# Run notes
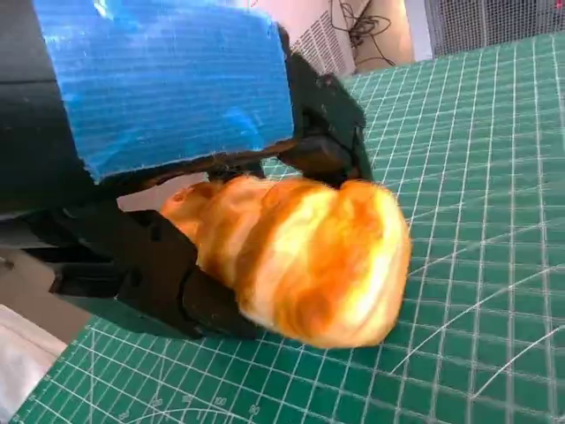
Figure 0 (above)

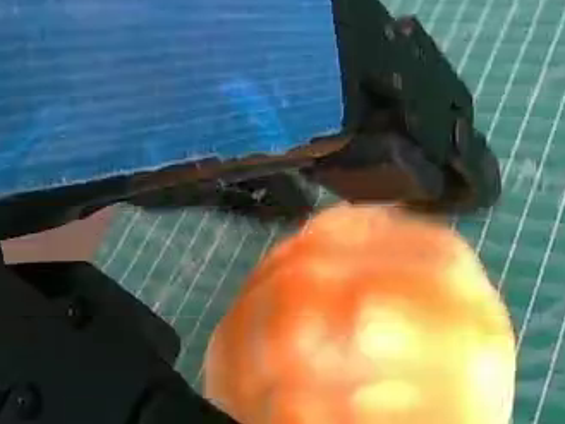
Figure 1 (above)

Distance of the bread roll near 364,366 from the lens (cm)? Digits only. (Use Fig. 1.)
13.5
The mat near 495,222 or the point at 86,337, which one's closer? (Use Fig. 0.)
mat near 495,222
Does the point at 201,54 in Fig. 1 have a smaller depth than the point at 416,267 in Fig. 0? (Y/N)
Y
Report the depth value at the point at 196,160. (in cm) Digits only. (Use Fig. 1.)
7.2
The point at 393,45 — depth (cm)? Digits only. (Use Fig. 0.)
195.0
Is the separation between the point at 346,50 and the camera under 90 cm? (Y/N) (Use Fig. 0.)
N
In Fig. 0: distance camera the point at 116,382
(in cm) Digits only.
15.7
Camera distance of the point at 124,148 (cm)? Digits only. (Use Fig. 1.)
6.6
